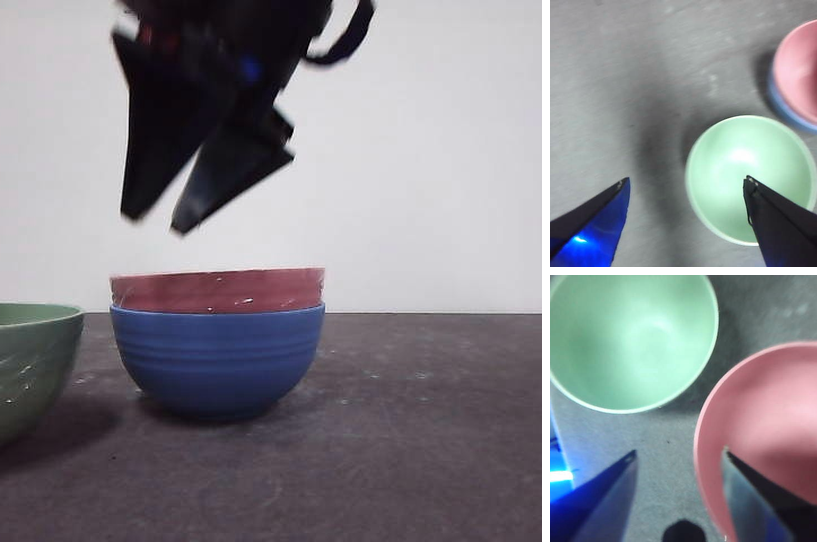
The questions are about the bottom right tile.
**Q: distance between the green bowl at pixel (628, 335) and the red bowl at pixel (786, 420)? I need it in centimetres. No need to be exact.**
18 cm

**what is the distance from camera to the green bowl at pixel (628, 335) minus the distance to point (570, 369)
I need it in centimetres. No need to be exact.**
5 cm

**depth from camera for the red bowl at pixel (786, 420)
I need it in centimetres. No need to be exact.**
23 cm

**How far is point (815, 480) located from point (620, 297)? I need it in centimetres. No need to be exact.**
25 cm

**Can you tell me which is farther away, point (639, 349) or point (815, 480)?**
point (639, 349)

